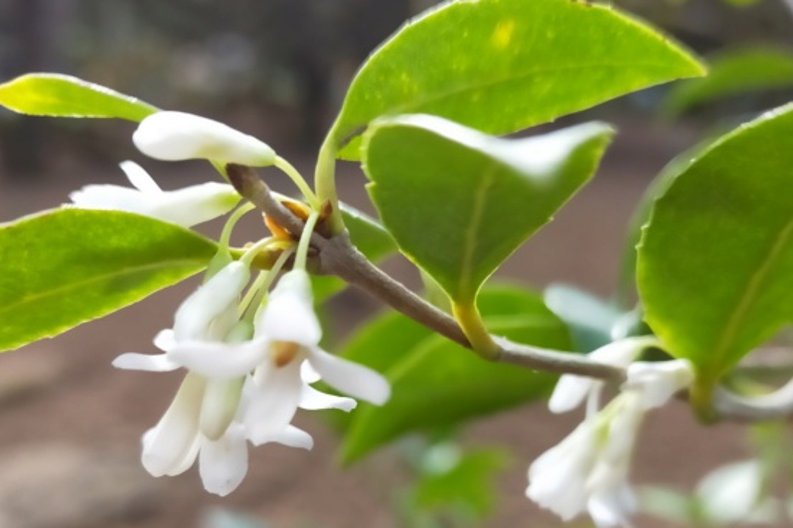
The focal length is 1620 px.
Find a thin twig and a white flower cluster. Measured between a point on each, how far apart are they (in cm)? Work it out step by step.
Thin twig: at (400, 294), depth ~ 16.6 cm
White flower cluster: at (228, 325), depth ~ 17.2 cm
Gap across the image ~ 1.9 cm
Depth gap = 17.2 - 16.6 = 0.6 cm
Straight-line distance = sqrt(gap across the image**2 + depth gap**2) = sqrt(1.9**2 + 0.6**2) = 2.0 cm
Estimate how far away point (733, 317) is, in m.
0.192
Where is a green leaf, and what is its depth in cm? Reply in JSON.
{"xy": [505, 64], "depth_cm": 17.0}
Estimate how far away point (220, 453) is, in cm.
17.6
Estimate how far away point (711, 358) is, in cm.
19.8
